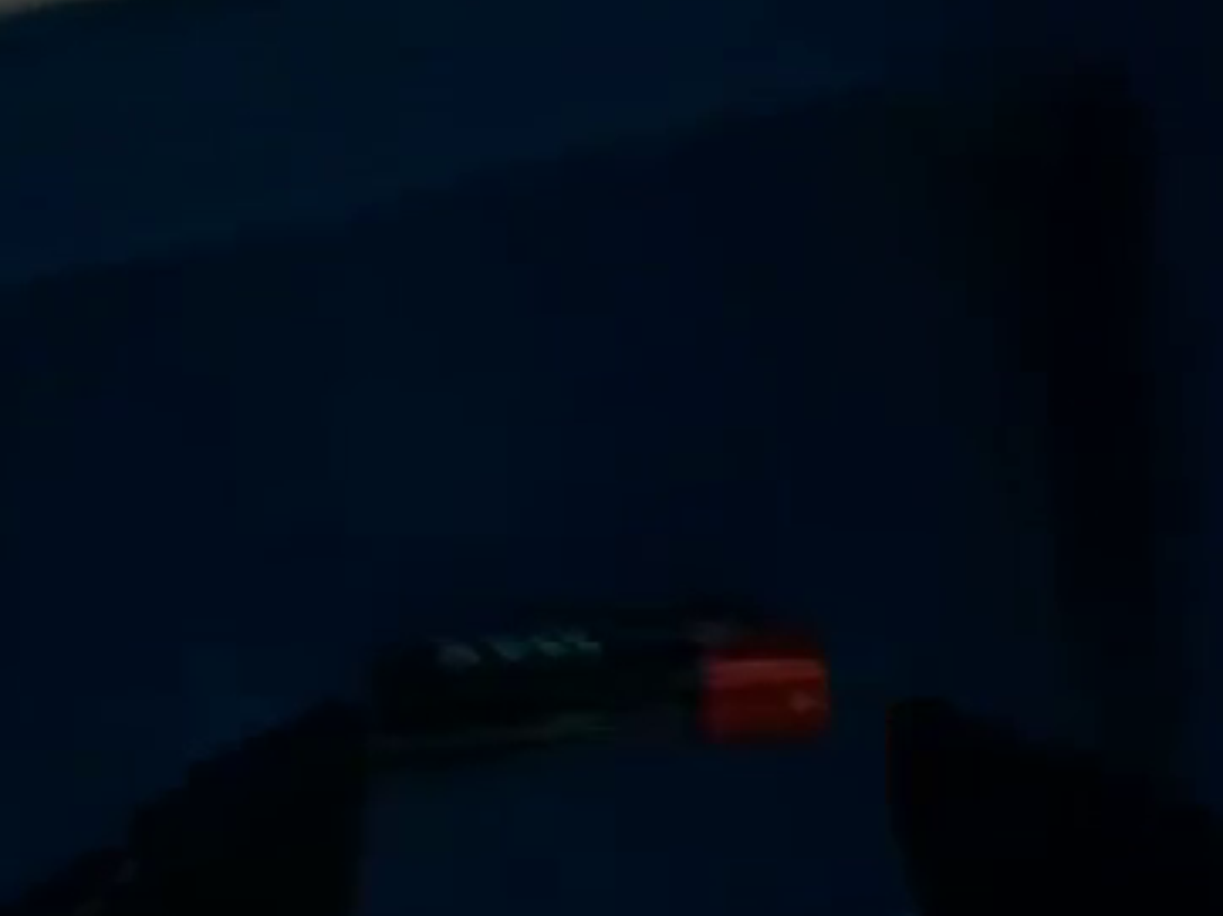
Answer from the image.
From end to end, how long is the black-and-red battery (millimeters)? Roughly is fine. 55 millimeters
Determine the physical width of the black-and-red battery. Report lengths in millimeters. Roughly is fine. 14 millimeters
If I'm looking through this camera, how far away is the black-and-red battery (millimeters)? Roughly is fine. 132 millimeters
